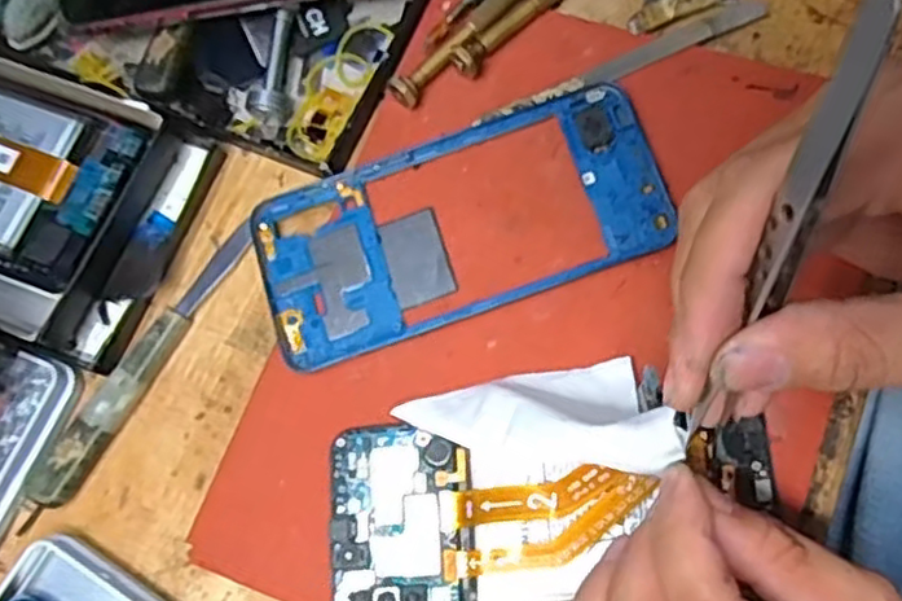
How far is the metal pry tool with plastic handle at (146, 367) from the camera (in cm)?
32.7
